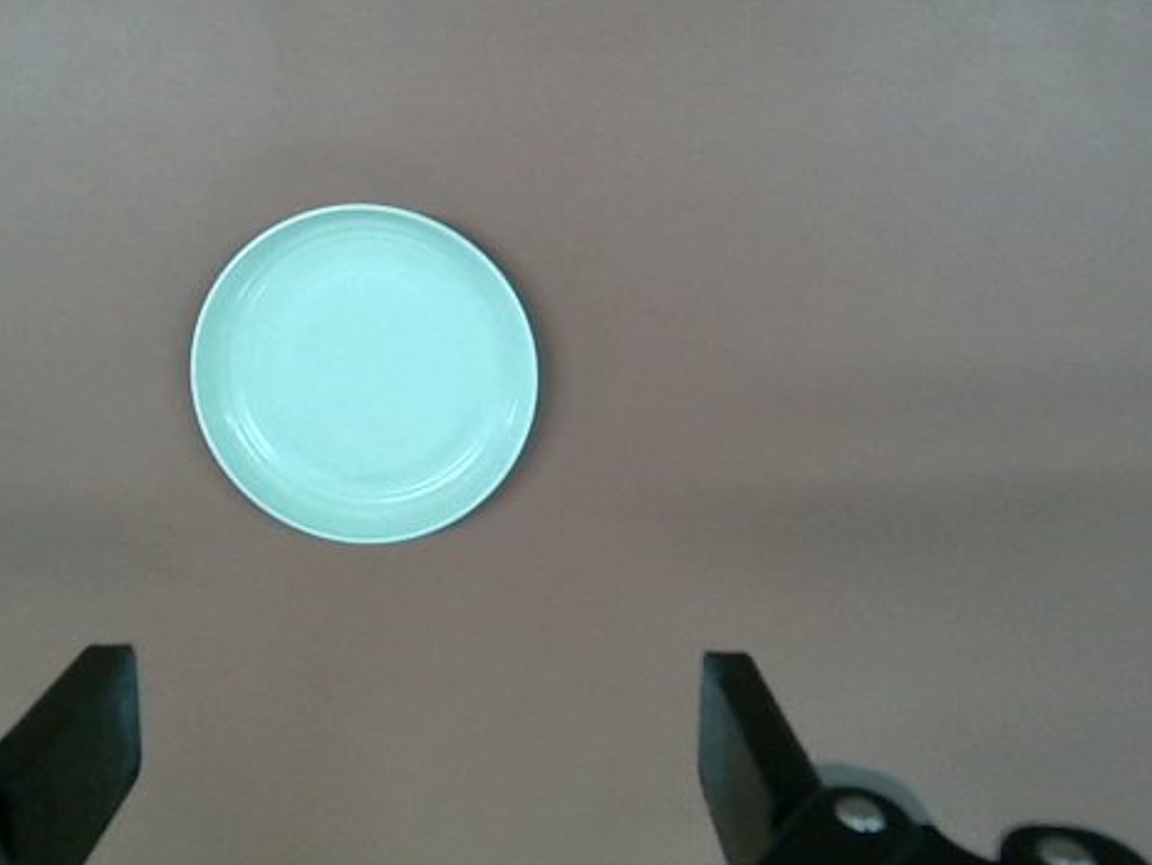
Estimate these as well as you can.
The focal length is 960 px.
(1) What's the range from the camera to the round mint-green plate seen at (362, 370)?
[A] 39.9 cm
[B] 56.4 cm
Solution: B
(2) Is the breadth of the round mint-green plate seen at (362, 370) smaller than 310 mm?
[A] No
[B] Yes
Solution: B
